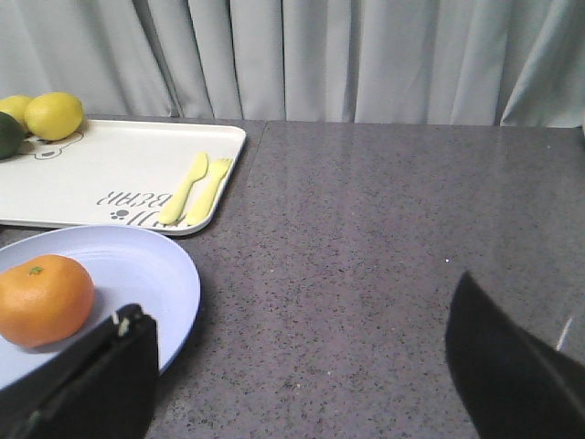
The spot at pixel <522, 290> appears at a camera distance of 16 inches.
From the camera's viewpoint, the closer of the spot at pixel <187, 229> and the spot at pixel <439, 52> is the spot at pixel <187, 229>.
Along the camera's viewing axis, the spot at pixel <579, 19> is 25 inches out.
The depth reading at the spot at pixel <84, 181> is 23 inches.
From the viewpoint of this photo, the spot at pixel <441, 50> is 26 inches away.
